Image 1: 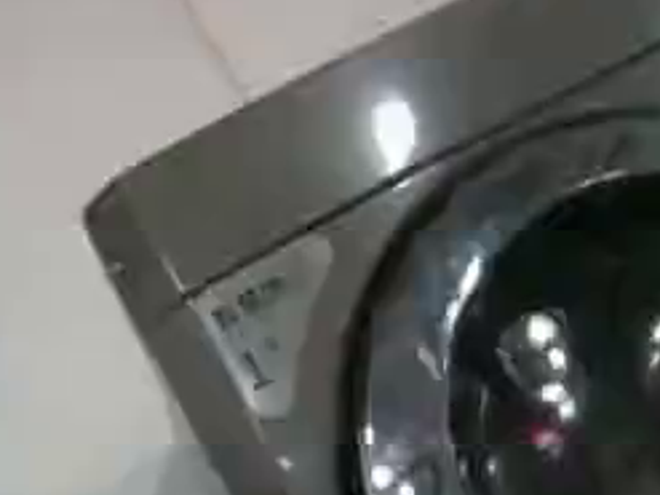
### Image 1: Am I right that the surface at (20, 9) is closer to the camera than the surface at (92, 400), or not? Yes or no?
no

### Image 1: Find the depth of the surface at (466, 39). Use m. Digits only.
0.81

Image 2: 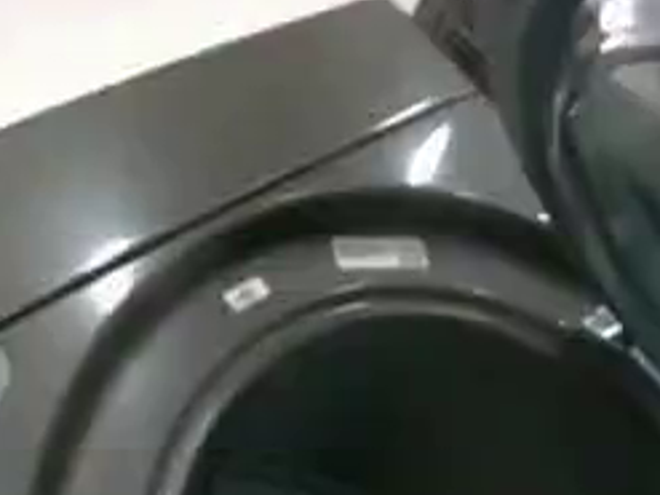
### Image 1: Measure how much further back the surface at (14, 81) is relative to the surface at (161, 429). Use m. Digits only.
0.27

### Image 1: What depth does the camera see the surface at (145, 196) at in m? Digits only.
0.74

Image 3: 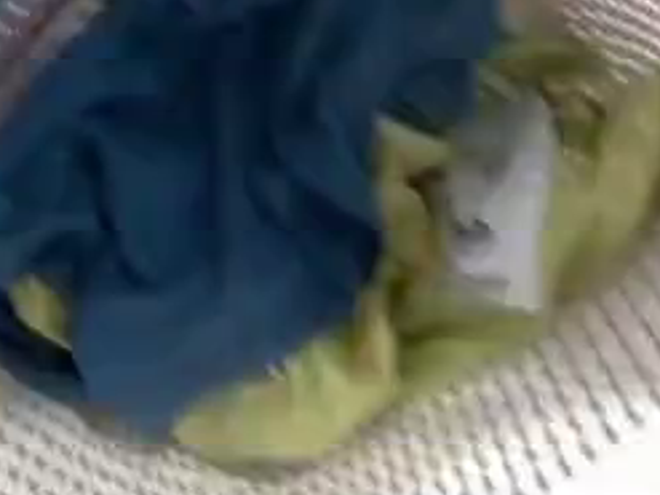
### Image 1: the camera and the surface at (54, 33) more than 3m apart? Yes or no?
no

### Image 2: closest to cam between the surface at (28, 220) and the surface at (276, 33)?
surface at (28, 220)

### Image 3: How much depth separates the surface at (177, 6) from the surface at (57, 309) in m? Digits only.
0.06

